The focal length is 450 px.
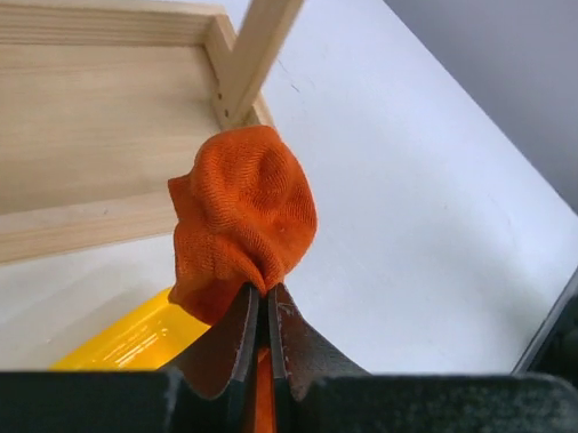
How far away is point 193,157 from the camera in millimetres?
455

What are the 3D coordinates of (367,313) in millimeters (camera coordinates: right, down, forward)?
(79, 99, 455)

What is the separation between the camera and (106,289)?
0.360 metres

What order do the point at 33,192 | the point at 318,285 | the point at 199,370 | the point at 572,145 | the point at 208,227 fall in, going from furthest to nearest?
1. the point at 572,145
2. the point at 318,285
3. the point at 33,192
4. the point at 208,227
5. the point at 199,370

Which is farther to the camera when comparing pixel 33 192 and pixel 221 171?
pixel 33 192

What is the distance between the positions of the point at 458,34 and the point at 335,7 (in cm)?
21.3

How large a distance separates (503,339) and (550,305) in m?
0.113

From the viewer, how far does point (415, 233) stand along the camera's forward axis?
0.540 m

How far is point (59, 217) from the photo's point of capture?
32.3 centimetres

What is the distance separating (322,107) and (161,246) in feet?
0.960

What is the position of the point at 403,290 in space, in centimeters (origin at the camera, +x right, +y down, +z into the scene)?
(12.5, 8.1, 49.0)

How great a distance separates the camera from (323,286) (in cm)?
44.9

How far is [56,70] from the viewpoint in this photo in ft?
1.435

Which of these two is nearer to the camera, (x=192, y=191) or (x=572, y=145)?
(x=192, y=191)

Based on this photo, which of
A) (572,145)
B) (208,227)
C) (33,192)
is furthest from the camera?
(572,145)

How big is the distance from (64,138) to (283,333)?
15.12 inches

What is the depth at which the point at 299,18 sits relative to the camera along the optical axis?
658 mm

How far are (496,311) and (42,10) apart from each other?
57.7 centimetres

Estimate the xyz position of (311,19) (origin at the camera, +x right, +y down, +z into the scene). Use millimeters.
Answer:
(32, -285, 668)

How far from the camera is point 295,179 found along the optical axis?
146 millimetres

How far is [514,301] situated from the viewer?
0.557 m

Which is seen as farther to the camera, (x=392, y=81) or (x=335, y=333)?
(x=392, y=81)

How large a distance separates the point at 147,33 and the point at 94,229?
0.248 metres
